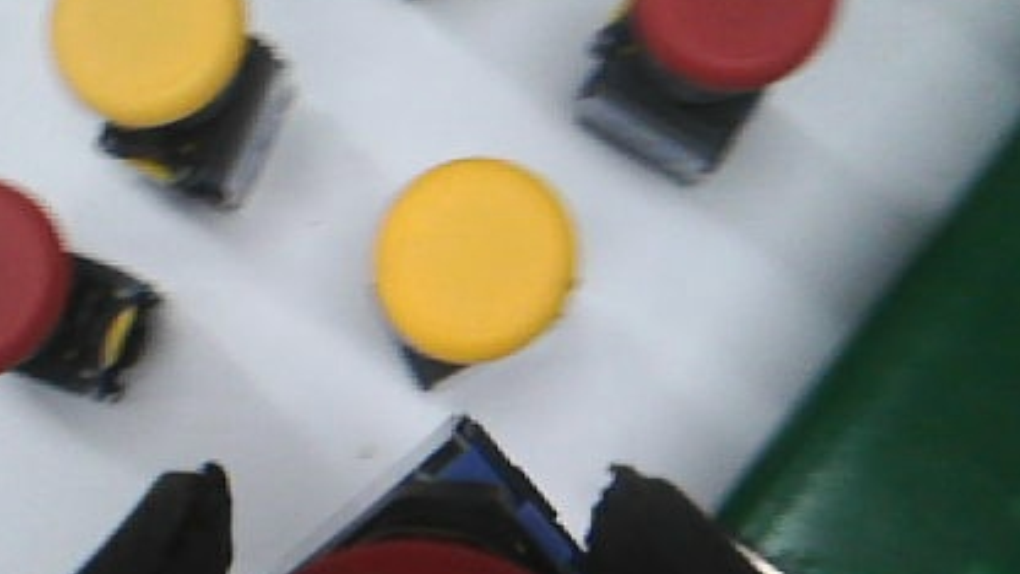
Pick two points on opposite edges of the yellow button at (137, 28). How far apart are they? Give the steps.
Actual span ≈ 3.6 cm
Opposite edges: (52, 28), (243, 28)
Apparent span = 243 - 52 = 191 px
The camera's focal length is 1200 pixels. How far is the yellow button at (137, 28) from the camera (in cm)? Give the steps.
Depth = focal length × actual span / apparent span = 1200 × 3.6 / 191 = 22.6 cm
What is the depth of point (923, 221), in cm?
29.3
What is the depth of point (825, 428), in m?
0.219
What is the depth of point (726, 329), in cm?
29.1
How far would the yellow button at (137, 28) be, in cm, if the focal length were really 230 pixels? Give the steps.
Depth = focal length × actual span / apparent span = 230 × 3.6 / 191 = 4.3 cm
